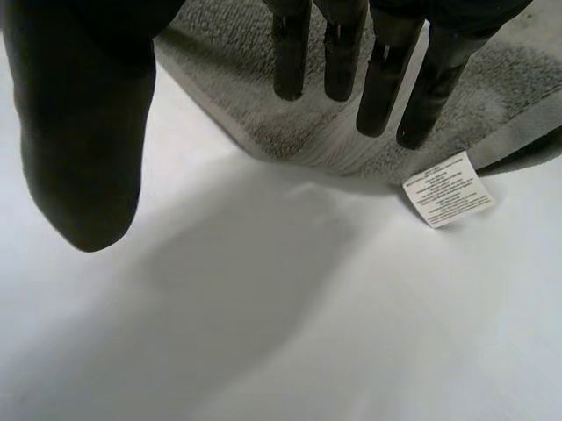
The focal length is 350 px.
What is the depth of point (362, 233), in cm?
25.3
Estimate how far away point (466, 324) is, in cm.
23.6
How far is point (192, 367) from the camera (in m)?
0.193
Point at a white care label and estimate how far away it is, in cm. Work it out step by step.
Location: (453, 201)
Opposite edges: (434, 165), (460, 217)
Size in the image = sqrt((460 - 434)^2 + (217 - 165)^2) = 58 px
Real size ≈ 4.7 cm
Distance = focal length * real size / size in the image = 350 * 4.7 / 58 = 28.4 cm
